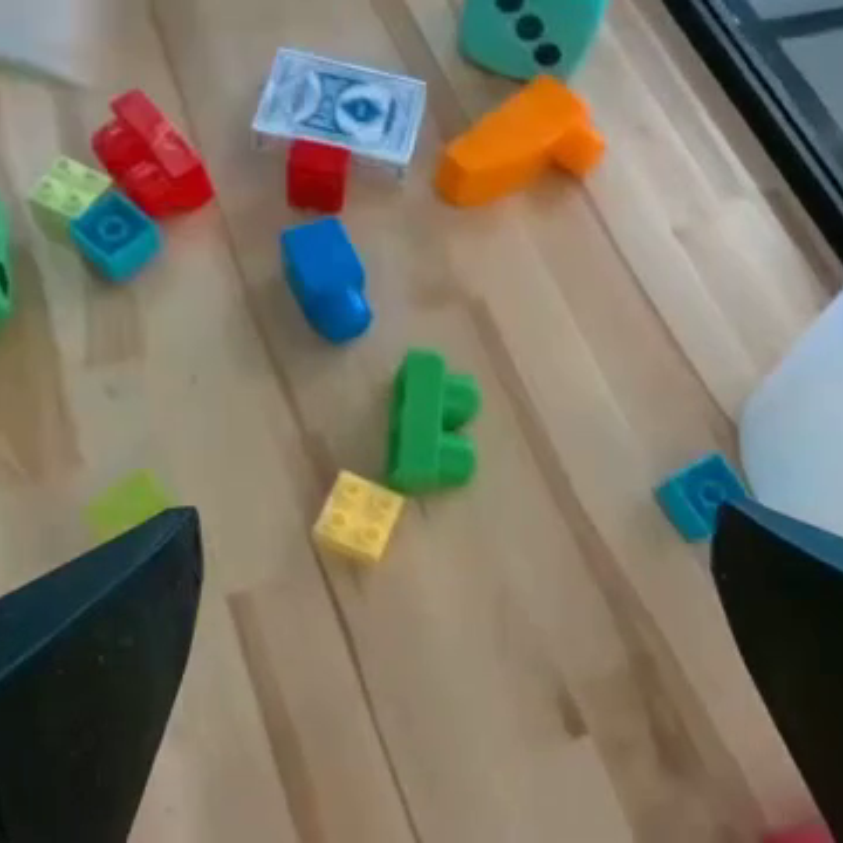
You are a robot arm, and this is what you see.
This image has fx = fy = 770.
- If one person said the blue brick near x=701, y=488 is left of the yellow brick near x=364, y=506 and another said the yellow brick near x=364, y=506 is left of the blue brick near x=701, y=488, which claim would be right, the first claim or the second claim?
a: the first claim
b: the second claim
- b
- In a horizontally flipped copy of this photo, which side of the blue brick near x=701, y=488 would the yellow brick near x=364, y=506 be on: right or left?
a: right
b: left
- a
